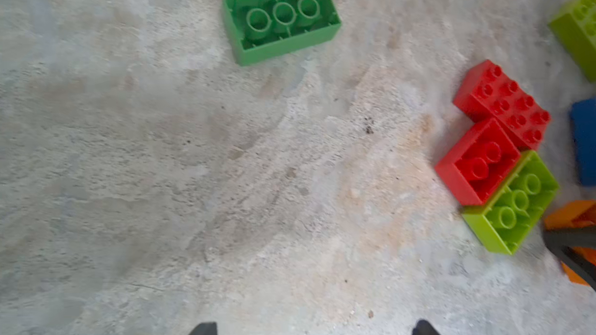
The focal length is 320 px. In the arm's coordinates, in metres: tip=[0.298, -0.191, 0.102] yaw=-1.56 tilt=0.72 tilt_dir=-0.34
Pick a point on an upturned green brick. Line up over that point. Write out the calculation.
Upturned green brick: at (281, 19)
Spot straight below the gripper: (266, 278)
Offset right in the image ≈ 0.003 m
Offset up in the image ≈ 0.140 m
Image right, in the arm's axes = (cos(yaw), sin(yaw)) = (cos(-1.56), sin(-1.56)) = (0.011, -1.000)
Image up, in the arm's axes = (-sin(yaw), cos(yaw)) = (1.000, 0.011)
Move = offset right × image right + offset up × image up = 0.003 × (0.011, -1.000) + 0.140 × (1.000, 0.011) = (0.140, -0.001) m
Goal = tip + move = (0.298, -0.191) + (0.140, -0.001) = (0.438, -0.192) m
Length of the move = √(0.140² + (-0.001)²) = 0.140 m
Lined up before moving (within 0.02 m)? 0.140 ≥ 0.02, so no
